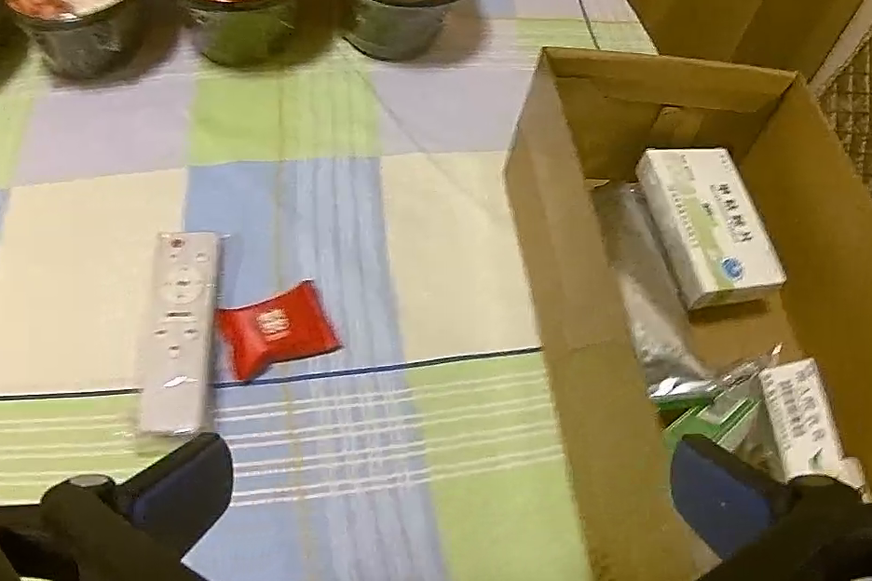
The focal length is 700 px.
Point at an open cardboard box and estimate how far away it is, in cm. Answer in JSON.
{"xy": [542, 276], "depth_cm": 44.5}
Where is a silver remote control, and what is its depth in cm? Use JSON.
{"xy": [176, 332], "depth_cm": 40.0}
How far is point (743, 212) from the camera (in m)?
0.472
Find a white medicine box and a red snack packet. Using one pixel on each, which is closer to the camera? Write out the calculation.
White medicine box: at (712, 227), depth: about 46.1 cm
Red snack packet: at (277, 330), depth: about 41.3 cm
Depths: 41.3 < 46.1
Closer to the camera: red snack packet
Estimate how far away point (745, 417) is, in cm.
37.8
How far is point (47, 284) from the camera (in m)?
0.416
